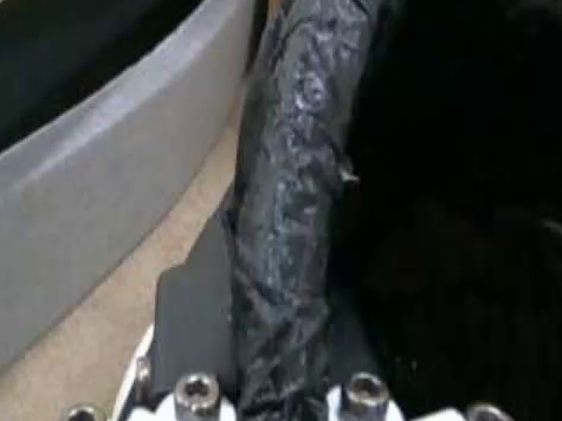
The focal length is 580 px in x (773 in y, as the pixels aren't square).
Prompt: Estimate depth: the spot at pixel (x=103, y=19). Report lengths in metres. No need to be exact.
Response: Its depth is about 0.66 metres.

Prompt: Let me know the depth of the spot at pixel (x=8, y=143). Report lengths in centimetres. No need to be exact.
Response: Roughly 56 centimetres from the viewpoint.

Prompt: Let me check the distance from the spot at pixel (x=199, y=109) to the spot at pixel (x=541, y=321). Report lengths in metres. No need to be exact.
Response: Roughly 0.67 metres in a straight line.

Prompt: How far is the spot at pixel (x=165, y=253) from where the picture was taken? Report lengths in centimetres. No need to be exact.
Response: Estimated at 78 centimetres.

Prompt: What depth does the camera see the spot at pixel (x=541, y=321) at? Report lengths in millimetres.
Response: Close to 236 millimetres.

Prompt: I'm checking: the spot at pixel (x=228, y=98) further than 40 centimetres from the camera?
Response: yes

